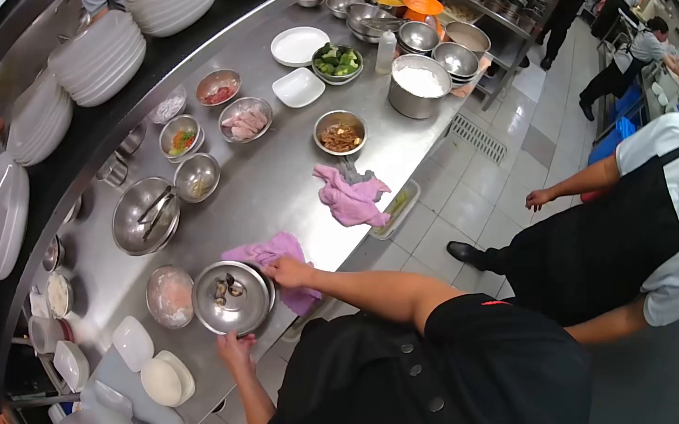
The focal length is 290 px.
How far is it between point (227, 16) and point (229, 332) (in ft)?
2.09

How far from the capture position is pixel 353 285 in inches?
20.30

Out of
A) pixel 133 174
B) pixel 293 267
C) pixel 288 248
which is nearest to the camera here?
pixel 293 267

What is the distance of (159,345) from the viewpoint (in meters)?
0.71

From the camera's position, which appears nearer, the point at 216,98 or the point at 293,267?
the point at 293,267

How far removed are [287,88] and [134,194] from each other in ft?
1.97

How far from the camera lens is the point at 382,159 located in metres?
0.85

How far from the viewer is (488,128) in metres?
2.01

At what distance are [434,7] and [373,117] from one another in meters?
0.61

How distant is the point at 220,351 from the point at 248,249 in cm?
29.0

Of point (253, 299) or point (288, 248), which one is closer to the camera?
point (253, 299)

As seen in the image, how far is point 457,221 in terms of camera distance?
1.76m

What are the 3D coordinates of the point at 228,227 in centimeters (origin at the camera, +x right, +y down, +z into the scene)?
(-31.5, 4.6, 77.4)

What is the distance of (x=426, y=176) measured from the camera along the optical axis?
1.85m

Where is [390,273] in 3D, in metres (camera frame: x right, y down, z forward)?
(0.087, 0.107, 0.482)

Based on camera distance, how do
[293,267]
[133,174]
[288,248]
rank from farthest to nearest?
[133,174]
[288,248]
[293,267]

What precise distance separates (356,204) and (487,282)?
1300mm

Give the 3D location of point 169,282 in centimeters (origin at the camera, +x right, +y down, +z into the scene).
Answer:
(-48.3, 20.9, 69.5)

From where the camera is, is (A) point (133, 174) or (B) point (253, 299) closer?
(B) point (253, 299)

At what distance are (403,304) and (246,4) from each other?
60.3 centimetres

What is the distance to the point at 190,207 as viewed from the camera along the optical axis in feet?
2.54

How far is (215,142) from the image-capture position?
2.902 feet

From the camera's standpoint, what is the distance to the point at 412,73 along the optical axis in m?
0.86
